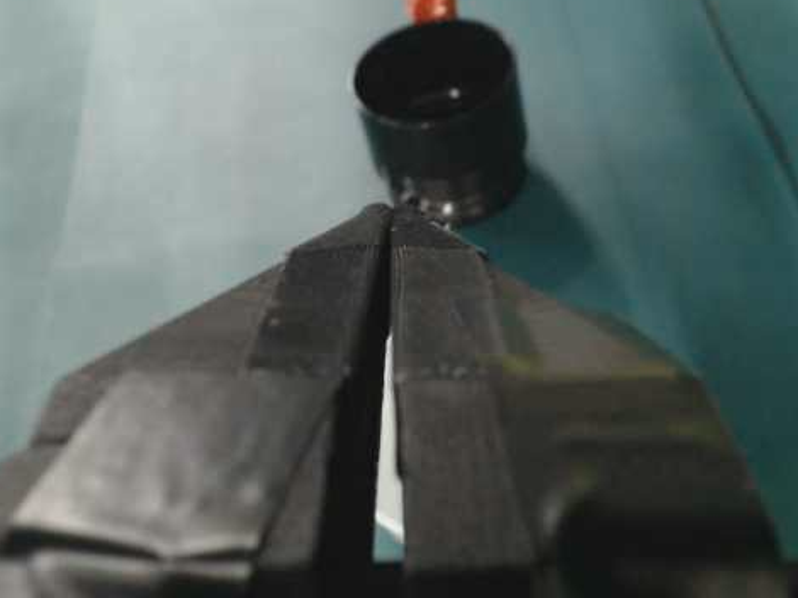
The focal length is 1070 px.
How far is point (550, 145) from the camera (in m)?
0.50
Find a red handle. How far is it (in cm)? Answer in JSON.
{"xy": [430, 2], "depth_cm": 51.7}
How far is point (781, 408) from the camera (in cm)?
38.3
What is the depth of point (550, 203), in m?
0.48
